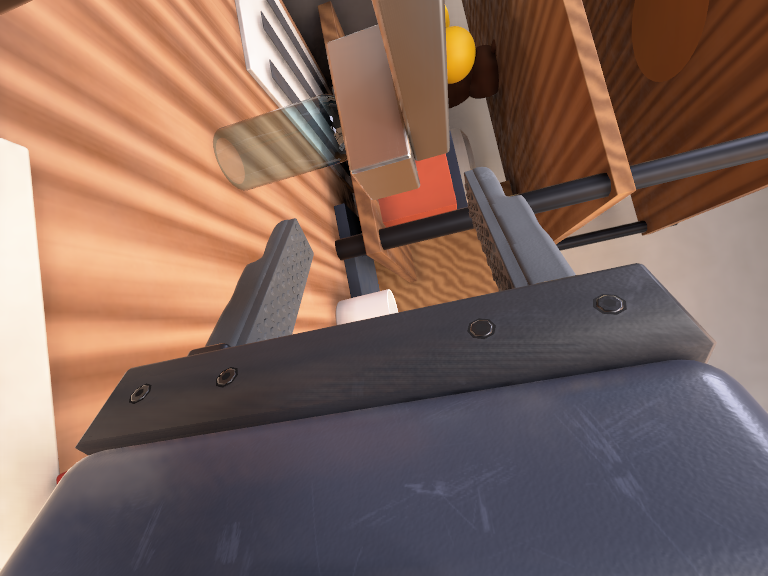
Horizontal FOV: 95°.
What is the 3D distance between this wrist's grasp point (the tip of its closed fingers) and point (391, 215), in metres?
0.62

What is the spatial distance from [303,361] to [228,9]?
0.57 meters

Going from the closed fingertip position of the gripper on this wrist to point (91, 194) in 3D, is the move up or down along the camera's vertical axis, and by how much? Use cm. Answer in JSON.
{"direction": "up", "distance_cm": 2.6}

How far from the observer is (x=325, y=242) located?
2.101ft

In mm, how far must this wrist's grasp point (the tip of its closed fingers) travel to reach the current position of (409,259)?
1021

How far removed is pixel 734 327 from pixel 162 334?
1.81 meters

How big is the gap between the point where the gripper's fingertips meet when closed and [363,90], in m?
0.06

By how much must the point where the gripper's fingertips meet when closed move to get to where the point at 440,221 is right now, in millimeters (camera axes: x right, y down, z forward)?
(105, -92, 502)

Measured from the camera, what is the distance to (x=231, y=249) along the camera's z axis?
350mm

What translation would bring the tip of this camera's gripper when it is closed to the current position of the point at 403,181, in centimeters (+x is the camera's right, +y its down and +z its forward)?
(1.0, -2.1, 2.0)

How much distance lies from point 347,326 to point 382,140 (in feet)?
0.35

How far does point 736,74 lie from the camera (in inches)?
30.91

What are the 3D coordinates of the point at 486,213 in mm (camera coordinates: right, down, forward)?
(33, -24, 113)

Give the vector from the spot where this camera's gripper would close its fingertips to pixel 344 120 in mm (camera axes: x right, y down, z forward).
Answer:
(-17, -43, 3)

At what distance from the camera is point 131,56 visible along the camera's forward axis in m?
0.28

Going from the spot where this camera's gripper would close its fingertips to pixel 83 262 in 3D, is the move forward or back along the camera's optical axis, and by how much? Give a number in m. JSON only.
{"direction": "forward", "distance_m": 0.051}

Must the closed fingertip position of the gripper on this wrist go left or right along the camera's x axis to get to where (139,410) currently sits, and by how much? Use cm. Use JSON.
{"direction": "left", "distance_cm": 4.8}

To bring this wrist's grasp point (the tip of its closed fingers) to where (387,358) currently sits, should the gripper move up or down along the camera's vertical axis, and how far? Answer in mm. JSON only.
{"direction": "down", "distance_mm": 44}

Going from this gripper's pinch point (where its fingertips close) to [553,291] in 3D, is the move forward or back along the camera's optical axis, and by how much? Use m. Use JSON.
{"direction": "back", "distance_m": 0.090}

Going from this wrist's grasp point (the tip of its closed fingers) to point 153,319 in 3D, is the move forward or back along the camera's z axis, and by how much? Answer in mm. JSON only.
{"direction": "forward", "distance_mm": 89}
